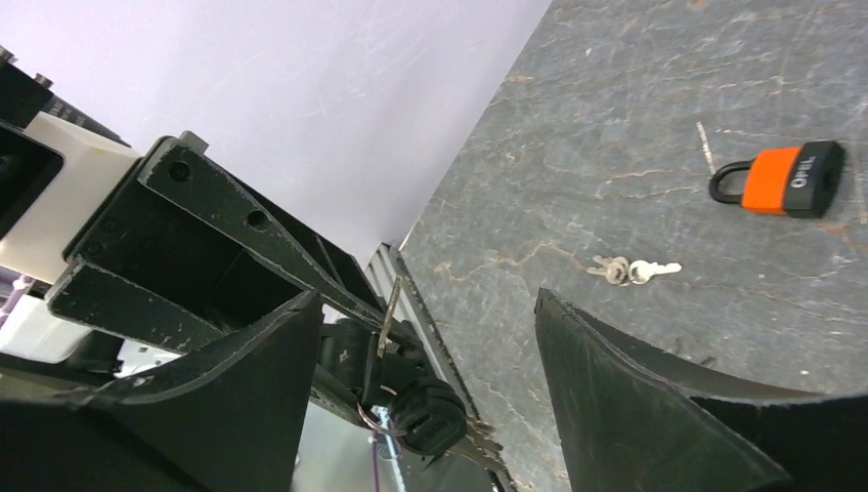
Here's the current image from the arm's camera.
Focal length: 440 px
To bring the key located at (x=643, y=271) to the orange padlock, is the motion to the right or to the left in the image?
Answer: Right.
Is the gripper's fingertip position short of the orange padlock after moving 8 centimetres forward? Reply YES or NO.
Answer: YES.
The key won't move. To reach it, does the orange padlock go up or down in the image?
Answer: Down.
